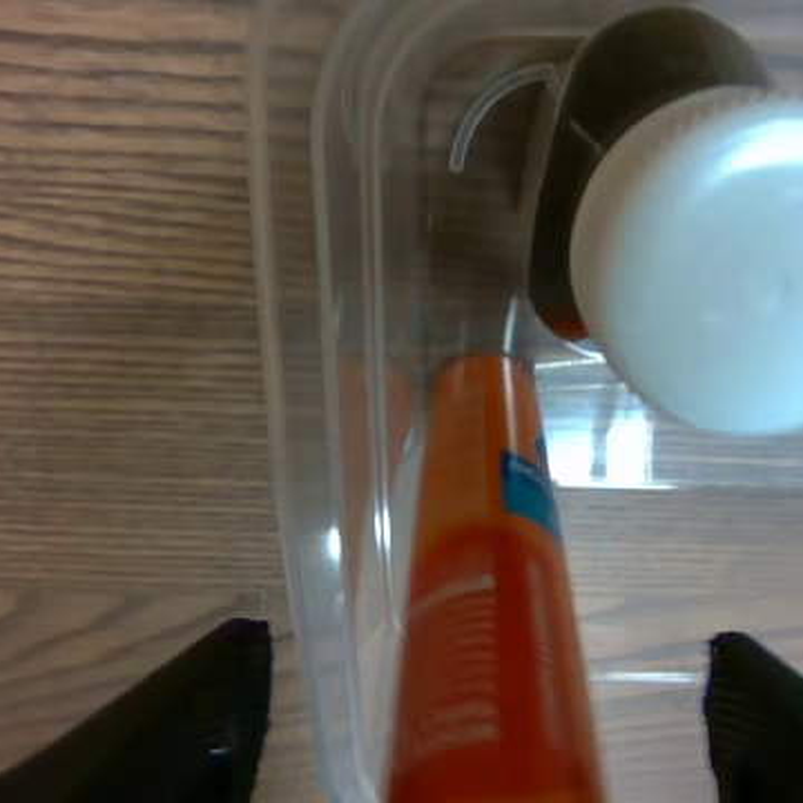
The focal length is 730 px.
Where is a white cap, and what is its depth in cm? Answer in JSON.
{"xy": [757, 235], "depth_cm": 5.7}
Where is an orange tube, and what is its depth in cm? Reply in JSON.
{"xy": [494, 737], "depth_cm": 8.0}
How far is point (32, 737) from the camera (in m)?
0.24
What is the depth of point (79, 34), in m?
0.15
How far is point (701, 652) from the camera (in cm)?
23.1
